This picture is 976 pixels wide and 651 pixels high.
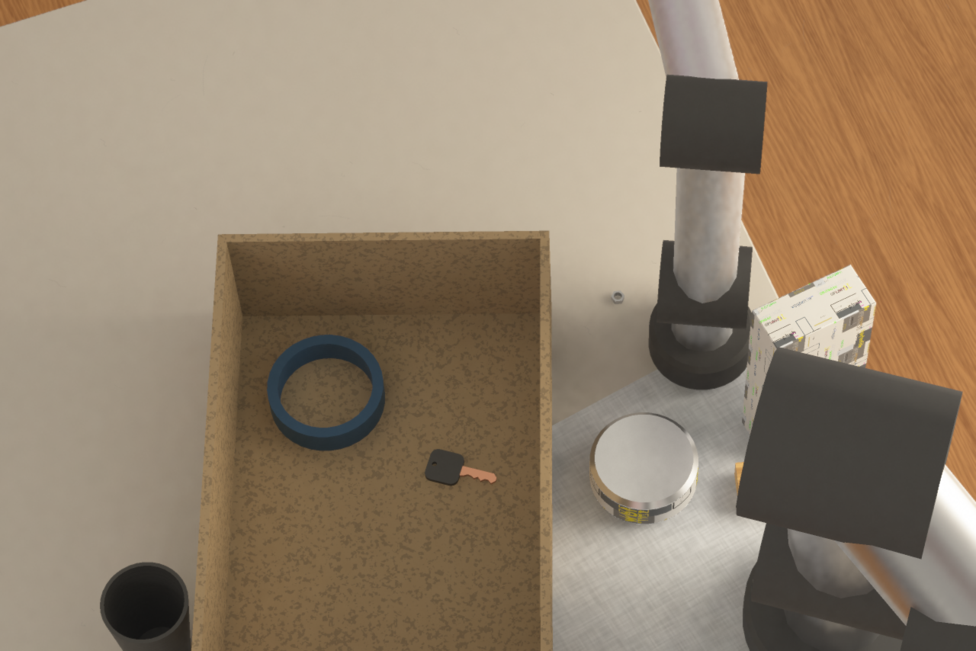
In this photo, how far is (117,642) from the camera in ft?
7.110

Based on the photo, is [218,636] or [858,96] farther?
[858,96]

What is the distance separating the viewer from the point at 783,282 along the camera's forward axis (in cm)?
332.4

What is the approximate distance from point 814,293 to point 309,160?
50.3cm

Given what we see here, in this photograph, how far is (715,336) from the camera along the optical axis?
7.485 feet

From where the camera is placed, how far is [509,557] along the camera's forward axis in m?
2.252

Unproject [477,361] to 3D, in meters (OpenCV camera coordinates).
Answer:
(-0.008, 0.029, 2.339)

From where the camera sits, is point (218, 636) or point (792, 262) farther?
point (792, 262)

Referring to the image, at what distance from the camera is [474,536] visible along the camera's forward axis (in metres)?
2.262

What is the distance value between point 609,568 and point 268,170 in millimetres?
467

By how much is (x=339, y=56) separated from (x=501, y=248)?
31.5cm

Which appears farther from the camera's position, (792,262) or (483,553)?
(792,262)

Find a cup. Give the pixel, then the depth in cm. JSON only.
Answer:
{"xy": [147, 608], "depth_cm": 220.8}

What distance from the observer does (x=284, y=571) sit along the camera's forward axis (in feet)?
7.391

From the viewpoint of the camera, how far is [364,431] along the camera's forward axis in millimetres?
2299

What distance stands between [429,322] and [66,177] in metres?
0.343

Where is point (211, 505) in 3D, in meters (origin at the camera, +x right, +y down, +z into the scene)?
(-0.206, 0.134, 2.160)

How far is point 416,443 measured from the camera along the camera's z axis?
7.560 ft
